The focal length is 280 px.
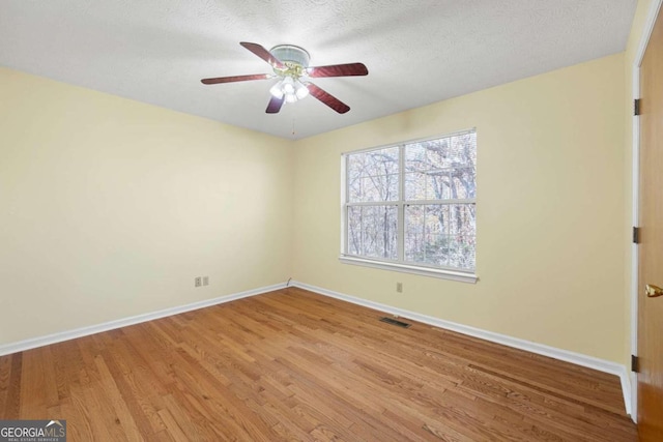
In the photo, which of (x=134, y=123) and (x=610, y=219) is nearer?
(x=610, y=219)

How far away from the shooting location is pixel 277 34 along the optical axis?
1.98m

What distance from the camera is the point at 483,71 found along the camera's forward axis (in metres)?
2.50

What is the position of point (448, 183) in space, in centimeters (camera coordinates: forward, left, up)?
(320, -132, 42)

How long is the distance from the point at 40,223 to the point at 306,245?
10.2 ft

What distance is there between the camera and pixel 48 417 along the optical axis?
5.61 feet

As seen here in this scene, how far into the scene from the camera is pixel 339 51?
220 centimetres

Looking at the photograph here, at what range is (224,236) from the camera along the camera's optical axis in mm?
3994

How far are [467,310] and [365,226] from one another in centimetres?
169

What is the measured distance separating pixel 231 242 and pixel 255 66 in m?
2.46

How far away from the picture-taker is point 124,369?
2.25 metres

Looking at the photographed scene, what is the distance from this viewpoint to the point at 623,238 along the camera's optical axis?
85.6 inches

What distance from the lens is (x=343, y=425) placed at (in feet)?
5.46

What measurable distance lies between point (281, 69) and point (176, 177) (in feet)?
7.10

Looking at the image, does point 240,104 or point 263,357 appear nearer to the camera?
point 263,357

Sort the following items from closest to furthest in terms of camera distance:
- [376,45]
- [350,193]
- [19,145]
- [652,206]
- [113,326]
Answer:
1. [652,206]
2. [376,45]
3. [19,145]
4. [113,326]
5. [350,193]

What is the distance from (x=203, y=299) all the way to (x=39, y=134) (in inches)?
95.0

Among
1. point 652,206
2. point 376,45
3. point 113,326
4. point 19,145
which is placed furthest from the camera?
point 113,326

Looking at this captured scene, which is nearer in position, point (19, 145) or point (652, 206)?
point (652, 206)

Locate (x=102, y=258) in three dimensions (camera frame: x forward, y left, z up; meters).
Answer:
(2.98, 2.43, -0.39)

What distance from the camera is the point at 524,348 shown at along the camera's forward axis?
2.59m

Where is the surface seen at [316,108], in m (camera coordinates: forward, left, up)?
(3.36, 0.18, 1.35)

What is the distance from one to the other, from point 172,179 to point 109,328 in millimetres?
1775
